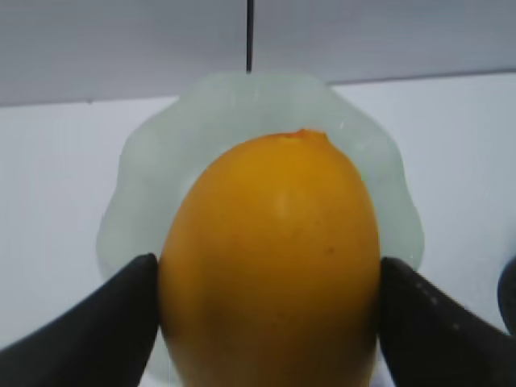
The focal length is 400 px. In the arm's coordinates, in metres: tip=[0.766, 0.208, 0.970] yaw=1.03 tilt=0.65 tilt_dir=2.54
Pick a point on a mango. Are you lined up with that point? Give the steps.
Mango: at (271, 265)
Where the gripper would land if lowered straight down: (267, 296)
Gap right in the picture ≈ -0.001 m
Gap up in the picture ≈ 0.006 m
Picture right, in the arm's axes = (cos(yaw), sin(yaw)) = (cos(1.03), sin(1.03)) = (0.515, 0.857)
Picture up, in the arm's axes = (-sin(yaw), cos(yaw)) = (-0.857, 0.515)
Move = gap right * picture right + gap up * picture up = -0.001 * (0.515, 0.857) + 0.006 * (-0.857, 0.515) = (-0.006, 0.002) m
Target = tip + move = (0.766, 0.208) + (-0.006, 0.002) = (0.760, 0.210) m
Length of the move = sqrt((-0.006)^2 + 0.002^2) = 0.006 m
Lined up (within 0.02 m)? 0.006 < 0.02, so yes
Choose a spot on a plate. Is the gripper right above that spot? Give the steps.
Plate: at (145, 194)
Where the gripper would land if lowered straight down: (267, 296)
Gap right in the picture ≈ -0.076 m
Gap up in the picture ≈ 0.068 m
Picture right, in the arm's axes = (cos(yaw), sin(yaw)) = (cos(1.03), sin(1.03)) = (0.515, 0.857)
Picture up, in the arm's axes = (-sin(yaw), cos(yaw)) = (-0.857, 0.515)
Move = gap right * picture right + gap up * picture up = -0.076 * (0.515, 0.857) + 0.068 * (-0.857, 0.515) = (-0.097, -0.030) m
Target = tip + move = (0.766, 0.208) + (-0.097, -0.030) = (0.669, 0.178) m
Length of the move = sqrt((-0.097)^2 + (-0.030)^2) = 0.102 m
Lined up (within 0.02 m)? 0.102 >= 0.02, so no
